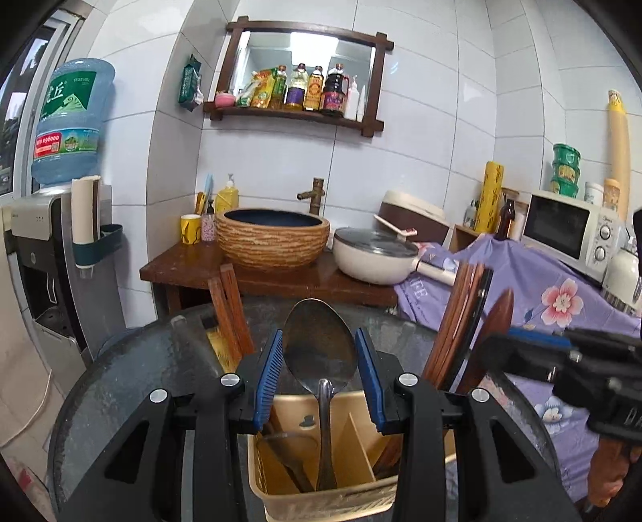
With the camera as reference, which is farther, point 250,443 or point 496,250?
point 496,250

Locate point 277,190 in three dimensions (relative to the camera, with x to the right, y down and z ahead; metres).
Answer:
(-0.187, -0.341, 1.007)

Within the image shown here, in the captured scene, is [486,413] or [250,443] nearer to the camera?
[486,413]

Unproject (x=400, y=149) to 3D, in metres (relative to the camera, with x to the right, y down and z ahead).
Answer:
(0.363, -0.552, 0.987)

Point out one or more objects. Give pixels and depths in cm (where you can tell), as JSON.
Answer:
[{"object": "water dispenser", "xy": [40, 257]}, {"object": "cream utensil caddy", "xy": [341, 502]}, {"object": "white pot", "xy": [373, 257], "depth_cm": 67.7}, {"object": "woven basin", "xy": [273, 237], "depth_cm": 64.2}, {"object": "metal spoon", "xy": [319, 349], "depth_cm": 11.1}, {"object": "microwave", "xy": [570, 229]}]

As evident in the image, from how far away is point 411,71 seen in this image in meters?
0.836

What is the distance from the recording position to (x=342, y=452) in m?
0.157

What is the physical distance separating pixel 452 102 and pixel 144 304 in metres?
1.627

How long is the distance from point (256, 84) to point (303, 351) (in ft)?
3.412

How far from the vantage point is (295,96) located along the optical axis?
78.9 cm

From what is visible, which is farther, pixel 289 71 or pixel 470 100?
pixel 470 100

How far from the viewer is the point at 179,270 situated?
0.639 m

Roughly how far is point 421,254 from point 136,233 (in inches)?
36.64

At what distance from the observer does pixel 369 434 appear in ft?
0.556

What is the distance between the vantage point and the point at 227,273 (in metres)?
0.119

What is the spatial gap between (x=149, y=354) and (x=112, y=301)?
55.7 centimetres

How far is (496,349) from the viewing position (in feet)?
0.285

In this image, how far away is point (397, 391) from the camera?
2.90 inches
